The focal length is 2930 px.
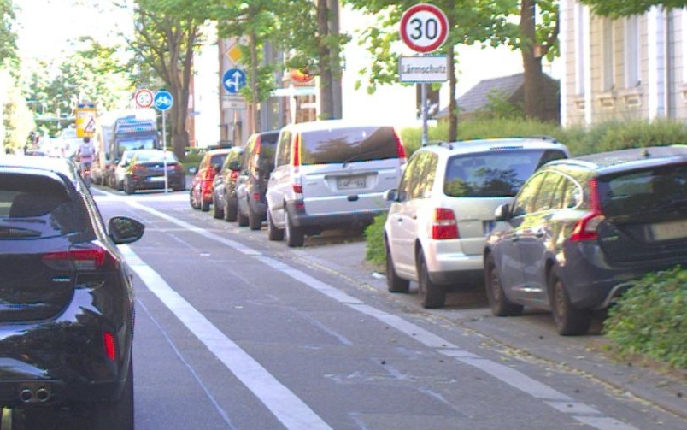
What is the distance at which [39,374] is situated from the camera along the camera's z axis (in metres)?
13.4

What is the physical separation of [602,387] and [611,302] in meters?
4.13

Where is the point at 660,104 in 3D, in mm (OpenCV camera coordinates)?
(5522, -1910, 51304)

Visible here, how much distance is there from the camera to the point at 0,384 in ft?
44.0

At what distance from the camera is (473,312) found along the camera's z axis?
28.1 meters

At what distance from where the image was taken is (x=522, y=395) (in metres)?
19.0

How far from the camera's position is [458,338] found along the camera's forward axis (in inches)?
977

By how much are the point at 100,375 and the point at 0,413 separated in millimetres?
496

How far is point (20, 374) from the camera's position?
1346cm

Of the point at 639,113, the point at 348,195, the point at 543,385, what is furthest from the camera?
the point at 639,113

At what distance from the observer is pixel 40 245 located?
1357cm

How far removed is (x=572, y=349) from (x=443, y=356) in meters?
1.69

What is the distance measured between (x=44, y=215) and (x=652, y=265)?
424 inches

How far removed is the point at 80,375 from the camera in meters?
13.5

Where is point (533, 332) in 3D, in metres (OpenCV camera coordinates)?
(1.64, 1.01, 25.37)

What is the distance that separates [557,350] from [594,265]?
1014 millimetres

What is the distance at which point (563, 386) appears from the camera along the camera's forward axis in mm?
19951

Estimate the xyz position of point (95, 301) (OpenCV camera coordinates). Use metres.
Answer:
(-1.16, 0.40, 13.61)

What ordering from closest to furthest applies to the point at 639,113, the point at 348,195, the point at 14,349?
the point at 14,349
the point at 348,195
the point at 639,113

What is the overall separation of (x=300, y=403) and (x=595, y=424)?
175 cm

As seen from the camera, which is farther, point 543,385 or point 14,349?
point 543,385
